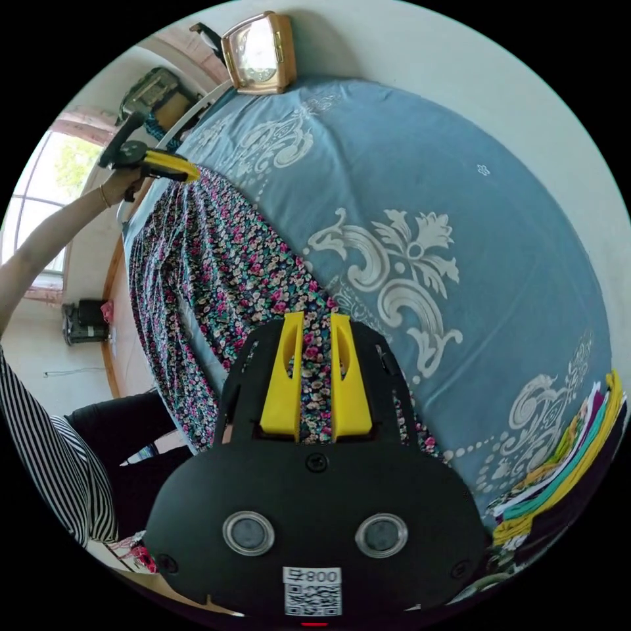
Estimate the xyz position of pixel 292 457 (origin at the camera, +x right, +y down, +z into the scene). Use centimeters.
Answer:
(-0.6, 4.0, 4.6)

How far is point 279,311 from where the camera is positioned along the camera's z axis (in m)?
0.223

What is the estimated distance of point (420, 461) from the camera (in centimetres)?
4.2

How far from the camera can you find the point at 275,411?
0.209 ft

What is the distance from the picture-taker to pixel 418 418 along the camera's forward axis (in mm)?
176

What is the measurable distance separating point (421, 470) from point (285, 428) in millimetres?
48

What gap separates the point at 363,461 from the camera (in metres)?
0.044

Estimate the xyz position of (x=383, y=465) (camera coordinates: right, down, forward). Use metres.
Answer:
(0.021, 0.043, 0.043)

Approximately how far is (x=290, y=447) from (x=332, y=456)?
0.52 inches

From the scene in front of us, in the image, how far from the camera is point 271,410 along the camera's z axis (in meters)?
0.064

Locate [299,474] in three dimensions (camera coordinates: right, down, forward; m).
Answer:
(-0.004, 0.043, 0.041)

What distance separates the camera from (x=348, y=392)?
0.233 ft

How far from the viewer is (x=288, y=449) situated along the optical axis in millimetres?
47

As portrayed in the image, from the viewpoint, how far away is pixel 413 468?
0.133 ft
